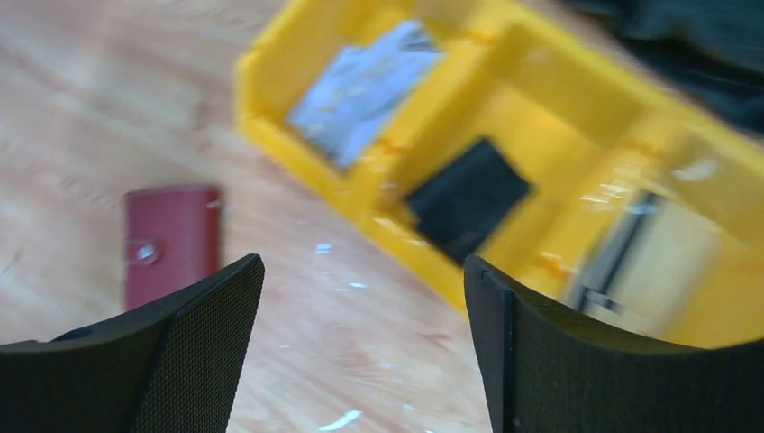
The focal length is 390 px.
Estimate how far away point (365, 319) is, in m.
0.31
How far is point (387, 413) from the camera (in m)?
0.30
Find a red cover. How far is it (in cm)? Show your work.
Location: (173, 212)
Edge pixels: (126, 247), (218, 248)
Span in pixels = √((218 - 126)² + (248 - 247)²) = 92 px
Actual span ≈ 7.5 cm
Distance = focal length · actual span / span in pixels = 390 · 7.5 / 92 = 31.8 cm
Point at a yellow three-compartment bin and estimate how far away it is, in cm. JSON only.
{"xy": [595, 135], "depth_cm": 29.0}
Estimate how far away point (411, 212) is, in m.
0.31
